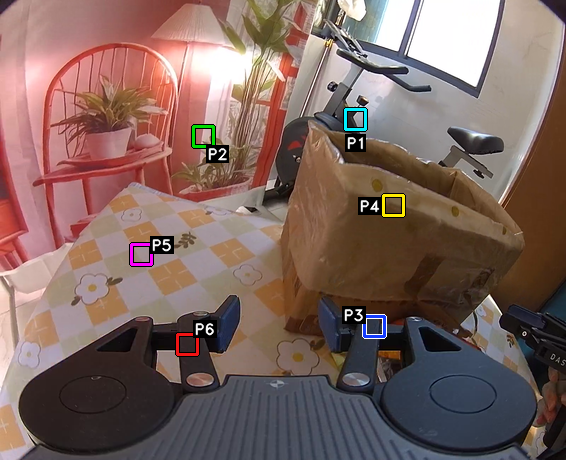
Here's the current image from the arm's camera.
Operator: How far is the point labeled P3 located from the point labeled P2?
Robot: 89.6 centimetres
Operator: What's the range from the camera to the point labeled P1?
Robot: 138.5 centimetres
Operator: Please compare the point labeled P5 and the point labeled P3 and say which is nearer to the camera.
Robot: The point labeled P3
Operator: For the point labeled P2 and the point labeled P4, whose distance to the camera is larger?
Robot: The point labeled P2
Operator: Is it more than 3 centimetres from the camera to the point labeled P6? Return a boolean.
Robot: True
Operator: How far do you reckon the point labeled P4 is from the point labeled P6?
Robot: 19.3 centimetres
